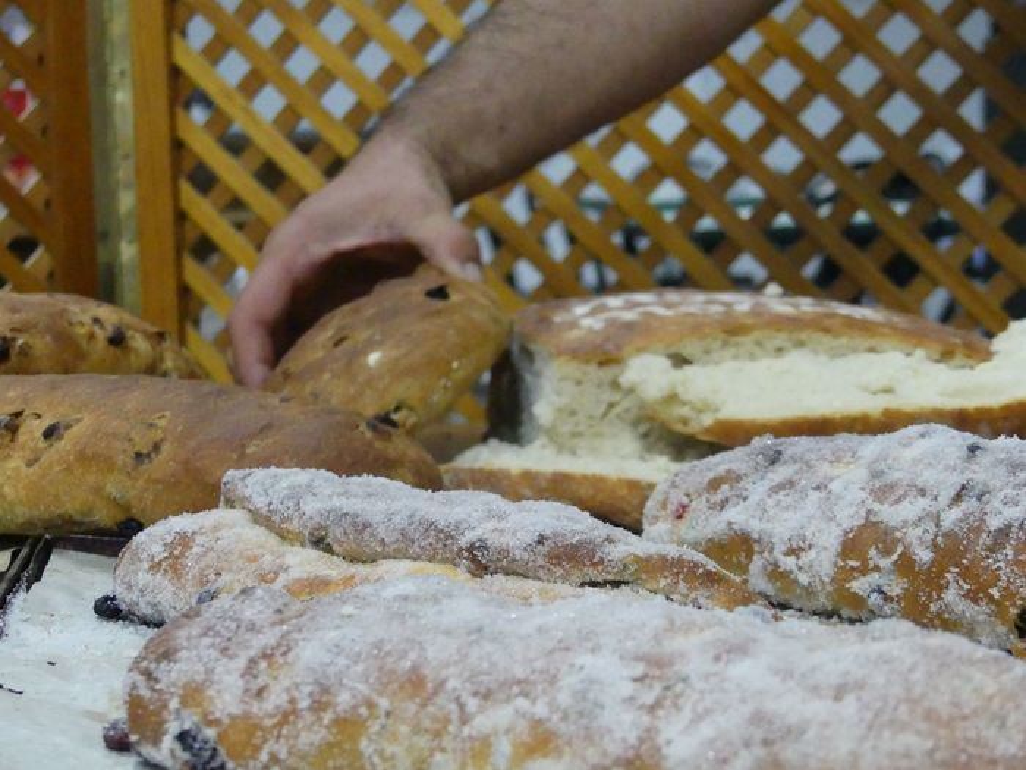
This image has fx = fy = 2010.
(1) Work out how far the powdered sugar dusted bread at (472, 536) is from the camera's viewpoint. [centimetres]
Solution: 83.5 centimeters
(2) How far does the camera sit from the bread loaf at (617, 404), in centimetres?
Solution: 122.4 centimeters
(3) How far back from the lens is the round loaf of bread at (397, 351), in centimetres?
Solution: 113.3 centimeters
